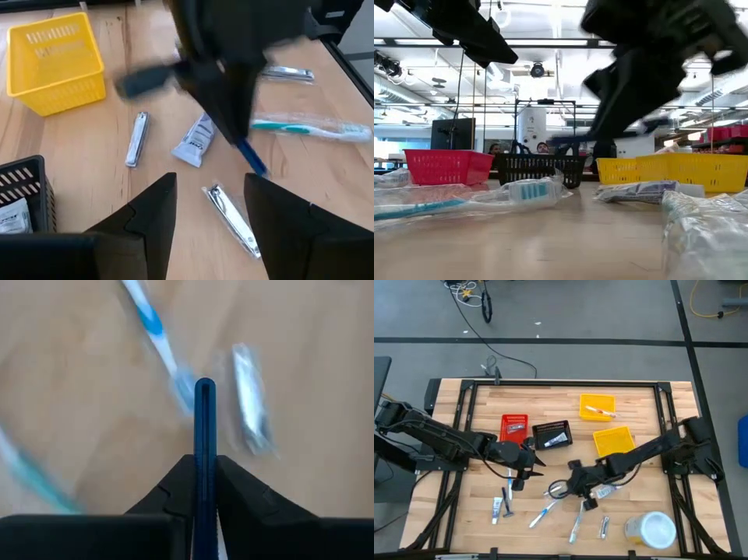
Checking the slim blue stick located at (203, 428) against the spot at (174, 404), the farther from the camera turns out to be the spot at (174, 404).
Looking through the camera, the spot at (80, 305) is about 20 centimetres away.
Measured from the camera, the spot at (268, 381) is 19 centimetres away.
